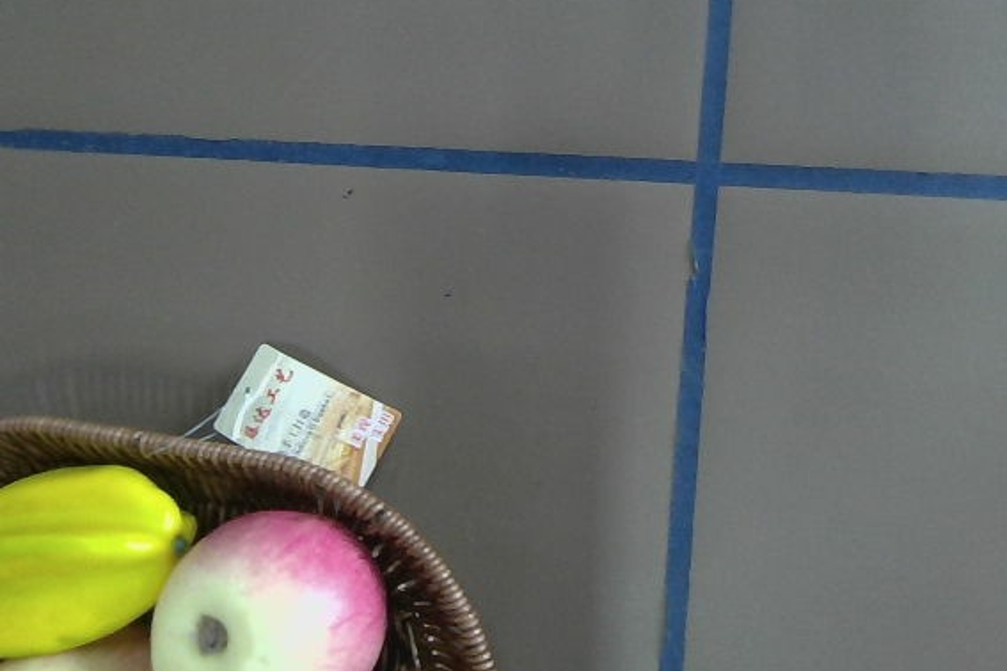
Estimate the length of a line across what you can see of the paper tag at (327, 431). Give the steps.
True span ≈ 7.1 cm
Opposite edges: (237, 386), (378, 457)
Span in the image = √((378 − 237)² + (457 − 386)²) = 158 px
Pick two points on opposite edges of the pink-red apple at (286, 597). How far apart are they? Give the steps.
True span ≈ 8.0 cm
Opposite edges: (160, 597), (384, 597)
Span in the image = 384 − 160 = 224 px
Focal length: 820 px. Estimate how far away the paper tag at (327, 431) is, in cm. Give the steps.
Depth = focal length × true span ÷ span in the image = 820 × 7.1 ÷ 158 = 36.8 cm
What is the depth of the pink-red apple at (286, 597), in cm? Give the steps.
Depth = focal length × true span ÷ span in the image = 820 × 8.0 ÷ 224 = 29.3 cm
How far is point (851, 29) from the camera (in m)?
0.345
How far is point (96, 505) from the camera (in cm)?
32.4
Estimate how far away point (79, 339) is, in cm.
38.6
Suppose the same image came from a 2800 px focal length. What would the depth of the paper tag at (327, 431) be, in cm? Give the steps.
Depth = focal length × true span ÷ span in the image = 2800 × 7.1 ÷ 158 = 125.8 cm
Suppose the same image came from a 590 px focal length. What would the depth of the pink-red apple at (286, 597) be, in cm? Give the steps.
Depth = focal length × true span ÷ span in the image = 590 × 8.0 ÷ 224 = 21.1 cm
